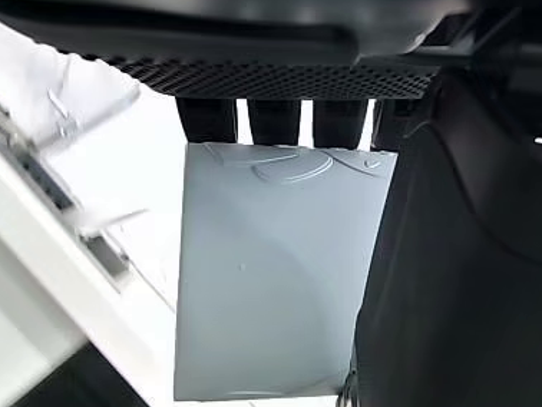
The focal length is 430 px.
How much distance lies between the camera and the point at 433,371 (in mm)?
66

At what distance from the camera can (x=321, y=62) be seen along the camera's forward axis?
0.203 feet

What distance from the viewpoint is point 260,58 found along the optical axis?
61 millimetres

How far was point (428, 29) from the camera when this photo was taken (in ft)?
0.17

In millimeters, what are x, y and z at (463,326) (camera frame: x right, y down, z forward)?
(27, 17, 60)

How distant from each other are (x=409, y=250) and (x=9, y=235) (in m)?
0.47

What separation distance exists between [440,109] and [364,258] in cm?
6.0

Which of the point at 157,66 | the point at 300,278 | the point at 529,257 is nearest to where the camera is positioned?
the point at 529,257

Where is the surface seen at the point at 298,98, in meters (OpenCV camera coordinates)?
(0.006, -0.023, 0.094)

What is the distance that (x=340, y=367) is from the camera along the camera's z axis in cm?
11.0

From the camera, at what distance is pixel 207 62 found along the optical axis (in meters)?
0.07

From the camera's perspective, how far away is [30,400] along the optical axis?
485 mm

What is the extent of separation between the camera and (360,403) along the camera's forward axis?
86 millimetres

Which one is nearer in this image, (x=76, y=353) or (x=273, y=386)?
(x=273, y=386)

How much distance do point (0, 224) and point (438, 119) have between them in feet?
1.58

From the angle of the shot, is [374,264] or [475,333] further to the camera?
[374,264]

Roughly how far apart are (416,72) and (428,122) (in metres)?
0.01
